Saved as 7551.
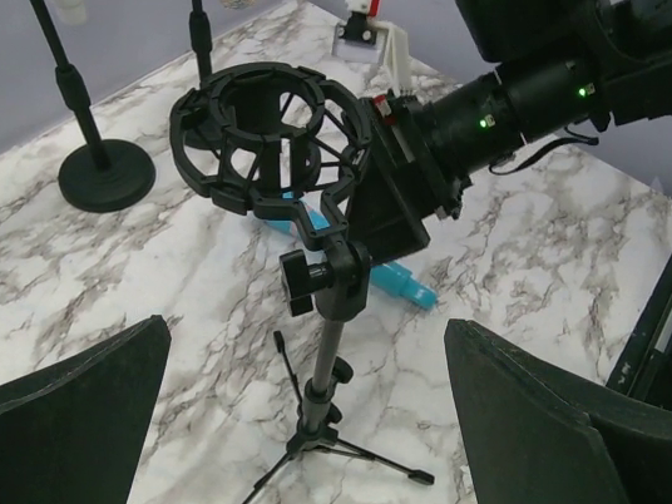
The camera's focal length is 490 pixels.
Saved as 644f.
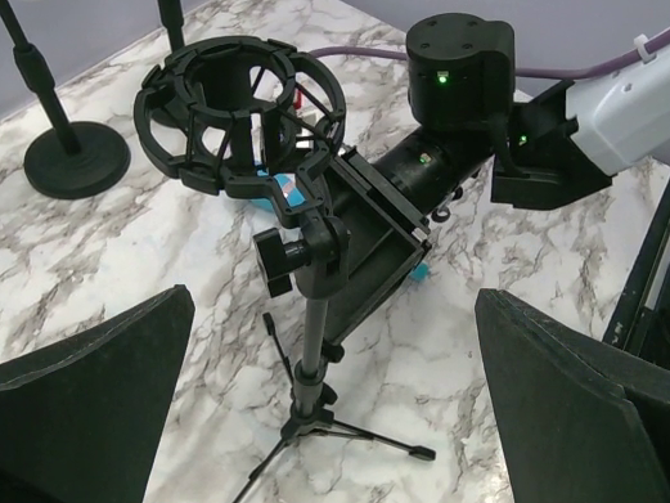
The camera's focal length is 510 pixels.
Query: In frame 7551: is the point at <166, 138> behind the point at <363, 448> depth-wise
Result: yes
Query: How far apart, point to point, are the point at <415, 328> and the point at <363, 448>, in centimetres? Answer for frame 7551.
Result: 13.6
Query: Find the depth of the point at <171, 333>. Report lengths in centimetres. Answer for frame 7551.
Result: 48.5
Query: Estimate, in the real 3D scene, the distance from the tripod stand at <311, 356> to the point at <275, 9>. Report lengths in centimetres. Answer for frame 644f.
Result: 66.2
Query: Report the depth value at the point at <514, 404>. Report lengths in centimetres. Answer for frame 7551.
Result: 9.6
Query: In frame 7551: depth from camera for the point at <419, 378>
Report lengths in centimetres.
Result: 48.5
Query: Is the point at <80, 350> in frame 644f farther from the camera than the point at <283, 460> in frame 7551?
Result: no
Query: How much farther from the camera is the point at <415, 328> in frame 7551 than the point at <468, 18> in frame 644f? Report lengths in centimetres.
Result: 18.6
